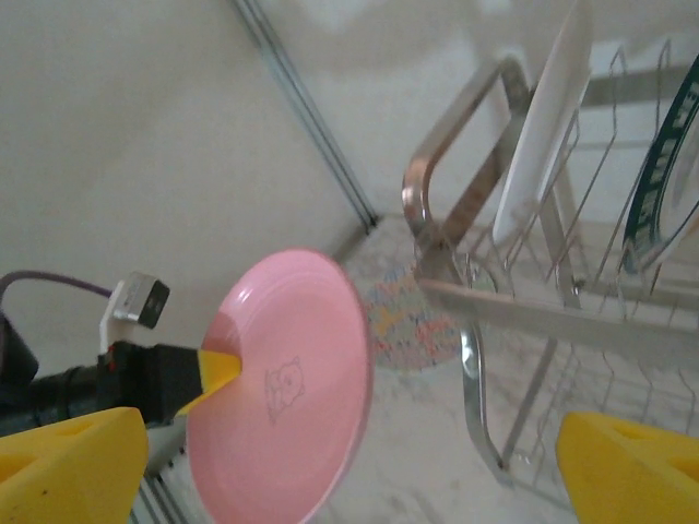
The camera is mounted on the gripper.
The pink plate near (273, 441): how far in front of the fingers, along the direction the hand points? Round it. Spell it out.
Sixteen centimetres.
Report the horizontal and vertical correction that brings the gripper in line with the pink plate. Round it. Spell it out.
Left six centimetres, down eighteen centimetres.
